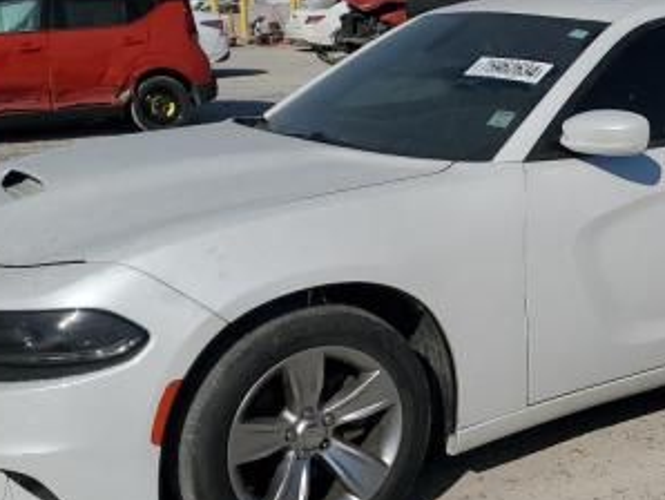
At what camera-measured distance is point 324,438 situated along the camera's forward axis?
3.15 metres

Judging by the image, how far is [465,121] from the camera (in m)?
3.63

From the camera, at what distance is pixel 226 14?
31.0 metres

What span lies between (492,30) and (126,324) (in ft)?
6.32

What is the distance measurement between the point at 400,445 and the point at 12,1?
9.16 metres

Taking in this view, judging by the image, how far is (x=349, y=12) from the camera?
19.0 meters

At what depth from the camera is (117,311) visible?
285cm

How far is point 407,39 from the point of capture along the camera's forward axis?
4.42m

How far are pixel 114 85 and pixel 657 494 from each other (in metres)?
9.16

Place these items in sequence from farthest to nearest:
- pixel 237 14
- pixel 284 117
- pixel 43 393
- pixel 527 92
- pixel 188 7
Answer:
pixel 237 14 > pixel 188 7 > pixel 284 117 > pixel 527 92 > pixel 43 393

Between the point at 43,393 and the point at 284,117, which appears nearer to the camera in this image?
the point at 43,393

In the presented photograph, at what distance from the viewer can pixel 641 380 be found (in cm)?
364

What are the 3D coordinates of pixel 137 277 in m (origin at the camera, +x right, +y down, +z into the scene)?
(-0.49, 0.07, 2.89)

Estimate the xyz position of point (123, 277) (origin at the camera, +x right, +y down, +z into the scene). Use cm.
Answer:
(-52, 7, 288)

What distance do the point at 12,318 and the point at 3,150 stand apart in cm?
861

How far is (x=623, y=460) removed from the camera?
12.1 feet

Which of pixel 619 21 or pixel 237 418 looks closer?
pixel 237 418

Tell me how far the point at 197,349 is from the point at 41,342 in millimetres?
385

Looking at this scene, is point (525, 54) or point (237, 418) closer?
point (237, 418)

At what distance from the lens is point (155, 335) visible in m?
2.85

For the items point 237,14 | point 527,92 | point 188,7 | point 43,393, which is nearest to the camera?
point 43,393

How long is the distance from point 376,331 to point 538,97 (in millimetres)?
995

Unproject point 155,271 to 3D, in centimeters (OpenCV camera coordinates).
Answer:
(-45, 5, 290)
